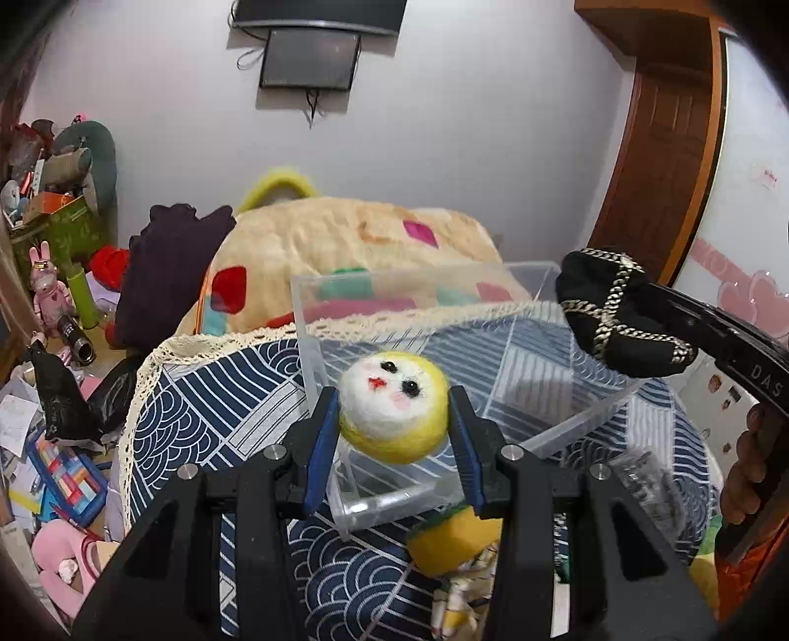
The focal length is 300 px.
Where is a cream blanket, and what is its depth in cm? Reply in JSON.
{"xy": [354, 247], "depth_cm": 60.0}
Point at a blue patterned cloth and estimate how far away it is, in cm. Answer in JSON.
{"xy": [206, 409], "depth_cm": 19.1}
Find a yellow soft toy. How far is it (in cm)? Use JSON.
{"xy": [394, 419], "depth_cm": 10.2}
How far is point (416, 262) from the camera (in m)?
0.601
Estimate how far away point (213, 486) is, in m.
0.063
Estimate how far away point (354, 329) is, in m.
0.260
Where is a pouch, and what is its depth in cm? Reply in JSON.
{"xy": [622, 316], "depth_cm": 13.1}
